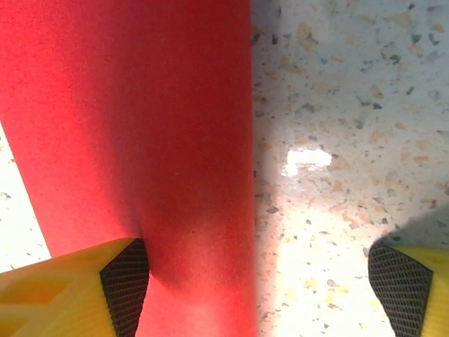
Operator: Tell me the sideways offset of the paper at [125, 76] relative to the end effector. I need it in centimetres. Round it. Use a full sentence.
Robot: Seen from the wrist camera, the paper at [125, 76] is offset from the fingertips by 3 centimetres to the left.
